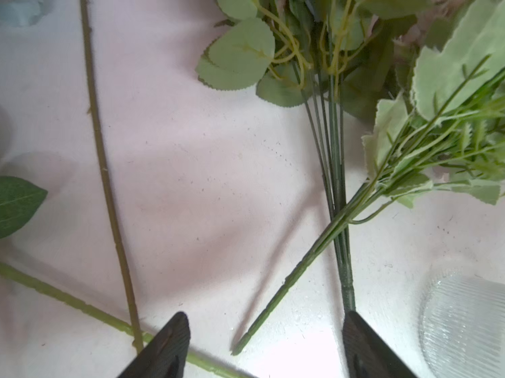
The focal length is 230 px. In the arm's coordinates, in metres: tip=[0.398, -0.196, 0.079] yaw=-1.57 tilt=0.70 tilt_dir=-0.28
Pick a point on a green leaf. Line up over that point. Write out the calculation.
Green leaf: at (3, 200)
Going straight down, the gripper lands at: (242, 296)
Gap right in the picture: about -0.128 m
Gap up in the picture: about 0.054 m
Picture right, in the arm's axes = (cos(yaw), sin(yaw)) = (cos(-1.57), sin(-1.57)) = (0.001, -1.000)
Picture up, in the arm's axes = (-sin(yaw), cos(yaw)) = (1.000, 0.001)
Move = gap right * picture right + gap up * picture up = -0.128 * (0.001, -1.000) + 0.054 * (1.000, 0.001) = (0.054, 0.128) m
Target = tip + move = (0.398, -0.196) + (0.054, 0.128) = (0.452, -0.068) m
Length of the move = sqrt(0.054^2 + 0.128^2) = 0.139 m
Already lined up (within 0.02 m)? 0.139 >= 0.02, so no
